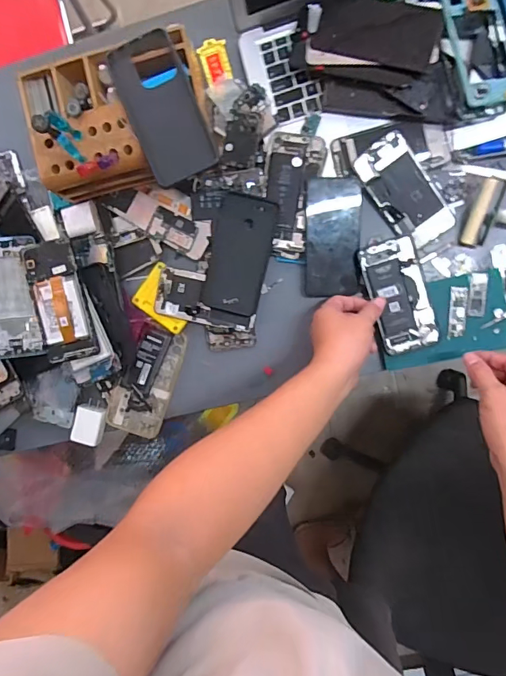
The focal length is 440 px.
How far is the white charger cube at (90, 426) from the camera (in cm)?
63.4
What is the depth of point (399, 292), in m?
0.572
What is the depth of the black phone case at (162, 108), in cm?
50.2
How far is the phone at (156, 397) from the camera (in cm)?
63.3
